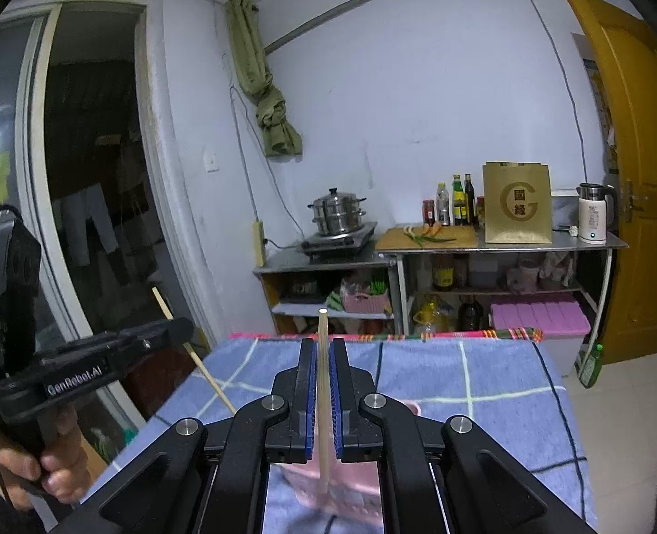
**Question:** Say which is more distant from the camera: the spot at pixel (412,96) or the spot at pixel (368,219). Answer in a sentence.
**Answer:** Between the spot at pixel (412,96) and the spot at pixel (368,219), the greater distance from the camera belongs to the spot at pixel (368,219).

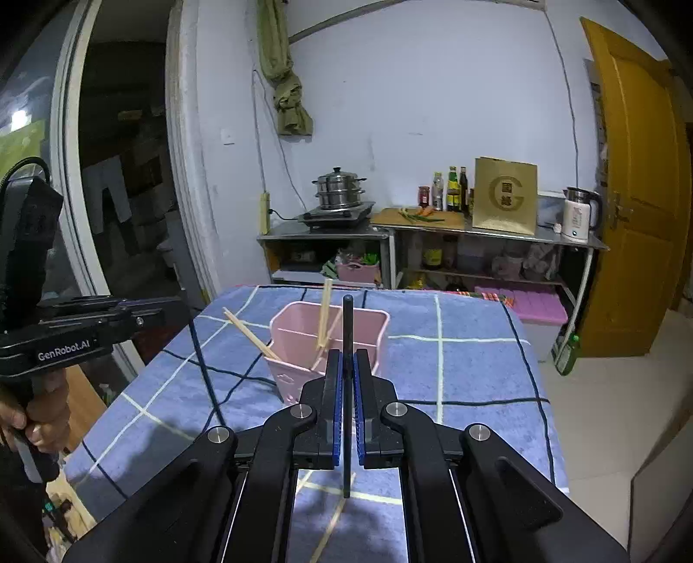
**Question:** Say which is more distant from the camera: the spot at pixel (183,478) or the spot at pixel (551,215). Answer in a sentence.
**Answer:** Between the spot at pixel (183,478) and the spot at pixel (551,215), the greater distance from the camera belongs to the spot at pixel (551,215).

